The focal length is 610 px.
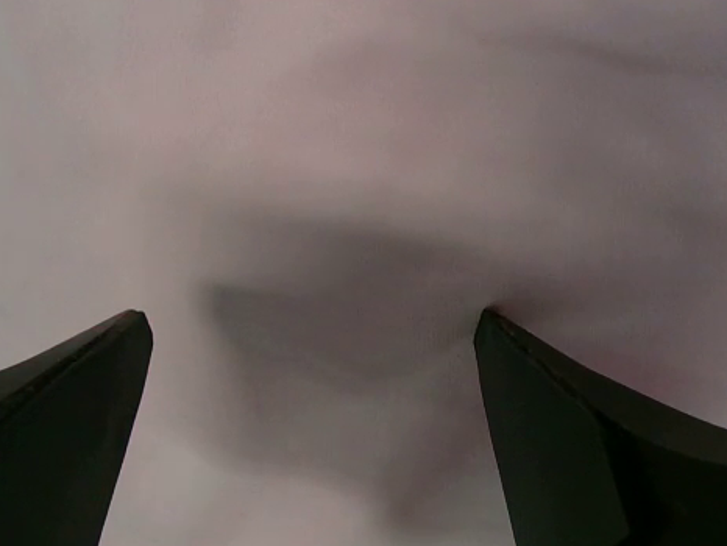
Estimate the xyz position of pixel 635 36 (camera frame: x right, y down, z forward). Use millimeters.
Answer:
(50, -44, 113)

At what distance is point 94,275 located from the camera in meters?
0.18

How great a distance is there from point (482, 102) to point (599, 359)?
0.216ft

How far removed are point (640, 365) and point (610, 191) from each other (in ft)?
0.14

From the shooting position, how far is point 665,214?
4.96 inches

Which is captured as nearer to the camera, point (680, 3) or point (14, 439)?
point (14, 439)

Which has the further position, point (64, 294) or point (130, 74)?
point (64, 294)

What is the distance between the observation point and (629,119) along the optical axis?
12.0 centimetres

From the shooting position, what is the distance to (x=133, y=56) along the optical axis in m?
0.14

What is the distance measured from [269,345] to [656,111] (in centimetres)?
11.1

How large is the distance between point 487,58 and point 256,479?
0.15m

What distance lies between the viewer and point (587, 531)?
0.09m

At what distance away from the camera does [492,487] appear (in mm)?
171

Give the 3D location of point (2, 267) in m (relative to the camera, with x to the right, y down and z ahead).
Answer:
(-0.115, -0.002, 0.188)

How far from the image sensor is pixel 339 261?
0.500 ft

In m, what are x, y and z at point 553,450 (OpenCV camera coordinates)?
(0.031, 0.029, 0.101)

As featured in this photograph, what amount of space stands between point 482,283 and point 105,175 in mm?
103

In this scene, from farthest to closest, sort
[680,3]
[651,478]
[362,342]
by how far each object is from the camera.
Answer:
1. [362,342]
2. [680,3]
3. [651,478]

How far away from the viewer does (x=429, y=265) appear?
146 millimetres

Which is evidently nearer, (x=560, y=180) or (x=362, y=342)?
(x=560, y=180)

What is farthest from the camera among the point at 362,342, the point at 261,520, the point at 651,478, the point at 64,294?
the point at 261,520

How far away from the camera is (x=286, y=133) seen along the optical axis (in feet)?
0.46
